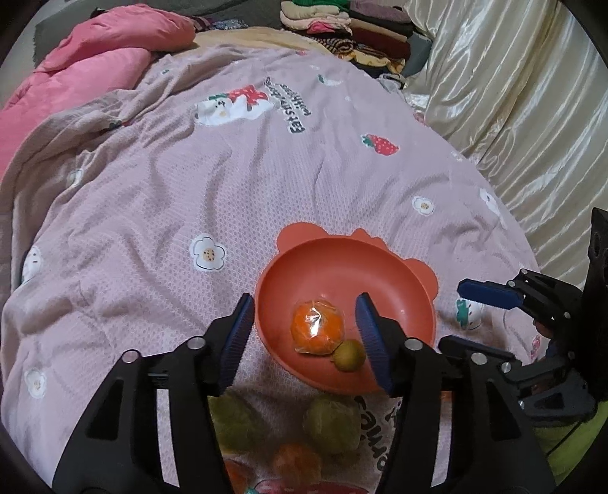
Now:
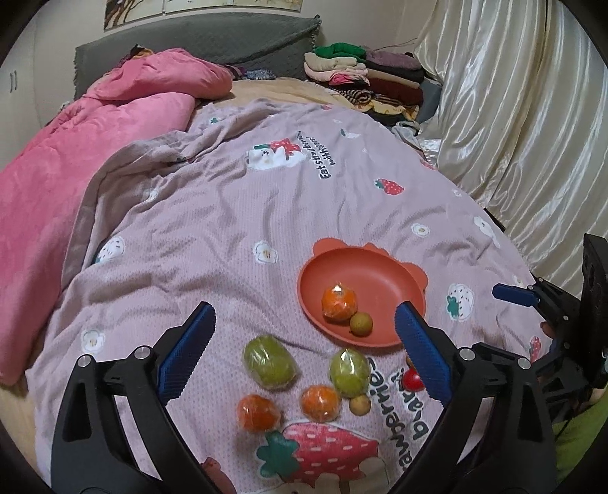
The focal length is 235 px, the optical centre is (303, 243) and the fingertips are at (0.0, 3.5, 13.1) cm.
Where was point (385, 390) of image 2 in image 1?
[378, 432]
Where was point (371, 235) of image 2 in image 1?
[360, 213]
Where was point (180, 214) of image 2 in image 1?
[101, 202]
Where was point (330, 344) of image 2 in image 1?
[305, 386]
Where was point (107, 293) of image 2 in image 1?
[35, 325]
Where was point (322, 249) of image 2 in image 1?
[291, 243]
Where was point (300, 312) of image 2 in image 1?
[261, 343]
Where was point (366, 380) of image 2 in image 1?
[355, 427]
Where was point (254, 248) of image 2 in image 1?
[191, 246]
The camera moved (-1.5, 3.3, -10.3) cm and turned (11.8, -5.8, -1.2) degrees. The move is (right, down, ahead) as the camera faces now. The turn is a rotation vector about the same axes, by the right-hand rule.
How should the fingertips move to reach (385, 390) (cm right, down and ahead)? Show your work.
In image 1: (378, 432)
Lens distortion: too large to triangulate
Estimated depth ≈ 20.6 cm
Right of the camera ≈ 8.8 cm
Down from the camera ≈ 15.9 cm
From the fingertips = (right, down, depth) - fingertips = (8.8, 15.9, 20.6) - (0.0, 3.5, 13.1) = (8.8, 12.4, 7.5) cm
Between the fingers? no
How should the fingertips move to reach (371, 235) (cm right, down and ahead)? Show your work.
In image 1: (360, 213)
Lens distortion: small
Corrected for the turn = (360, 213) rotated by (-11.8, 5.8, 1.2) degrees = (386, 263)
Shift in y = 263 - 235 = 28 px
Pixels from centre = 263 - 243 = 20 px
Depth = (focal length × move down - pixels from centre × move ahead) / shift = (235 × 3.3 - 20 × (-10.3)) / 28 = (775.5 - (-206)) / 28 = 981.5 / 28 = 35.1 cm
Right of the camera ≈ 10.3 cm
Down from the camera ≈ -1.3 cm
From the fingertips = (right, down, depth) - fingertips = (10.3, -1.3, 35.1) - (0.0, 3.5, 13.1) = (10.3, -4.8, 22.0) cm
Between the fingers? no
